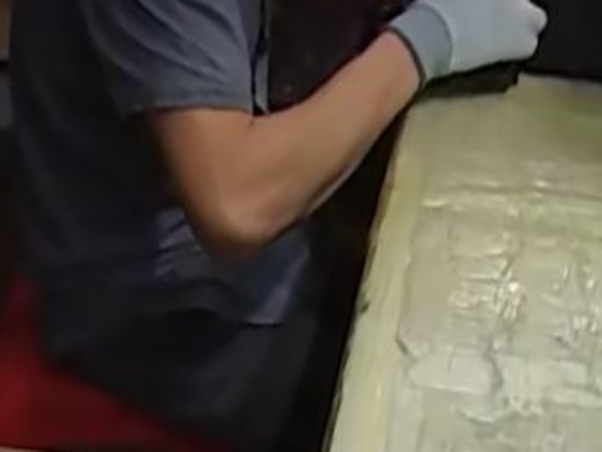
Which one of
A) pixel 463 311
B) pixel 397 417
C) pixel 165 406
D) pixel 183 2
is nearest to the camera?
pixel 397 417

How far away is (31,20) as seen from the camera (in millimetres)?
975

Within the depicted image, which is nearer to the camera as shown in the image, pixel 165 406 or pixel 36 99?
pixel 36 99

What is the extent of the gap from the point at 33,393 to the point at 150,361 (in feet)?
0.726

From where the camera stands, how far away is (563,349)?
2.318ft

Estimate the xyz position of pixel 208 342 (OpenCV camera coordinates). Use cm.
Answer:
(-8.4, 10.5, 98.7)

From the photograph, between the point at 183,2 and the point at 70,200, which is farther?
the point at 70,200

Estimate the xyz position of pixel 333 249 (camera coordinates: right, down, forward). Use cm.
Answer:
(3.5, 2.6, 122.2)

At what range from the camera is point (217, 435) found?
1.114 m

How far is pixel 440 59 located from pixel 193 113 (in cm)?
35.1

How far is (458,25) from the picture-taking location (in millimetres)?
1012

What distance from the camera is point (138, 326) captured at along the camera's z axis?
1.010 metres

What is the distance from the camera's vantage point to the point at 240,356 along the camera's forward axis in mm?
1098

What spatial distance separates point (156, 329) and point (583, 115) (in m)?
0.474

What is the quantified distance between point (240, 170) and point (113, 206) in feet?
0.534

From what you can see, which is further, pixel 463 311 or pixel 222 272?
pixel 222 272

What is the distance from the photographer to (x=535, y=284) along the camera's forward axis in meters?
0.769

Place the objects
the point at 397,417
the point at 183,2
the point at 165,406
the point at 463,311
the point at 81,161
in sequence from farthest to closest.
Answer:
the point at 165,406, the point at 81,161, the point at 183,2, the point at 463,311, the point at 397,417

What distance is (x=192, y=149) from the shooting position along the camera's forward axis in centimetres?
87.3

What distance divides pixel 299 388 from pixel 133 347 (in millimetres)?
192

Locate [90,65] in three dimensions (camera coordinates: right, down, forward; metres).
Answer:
(-0.177, -0.135, 0.917)

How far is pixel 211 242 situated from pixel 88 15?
0.221 m

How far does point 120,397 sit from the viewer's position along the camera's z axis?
112.0cm
